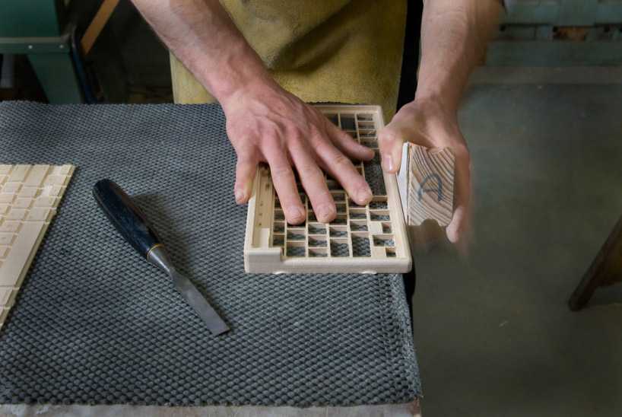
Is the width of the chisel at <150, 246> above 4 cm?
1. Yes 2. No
2
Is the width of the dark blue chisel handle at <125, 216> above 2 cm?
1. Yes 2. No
1
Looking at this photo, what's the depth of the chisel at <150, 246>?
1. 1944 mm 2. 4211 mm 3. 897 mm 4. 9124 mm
3
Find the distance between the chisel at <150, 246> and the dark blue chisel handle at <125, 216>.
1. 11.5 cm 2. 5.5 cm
2
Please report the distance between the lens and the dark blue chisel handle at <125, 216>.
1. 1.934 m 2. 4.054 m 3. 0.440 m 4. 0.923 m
4
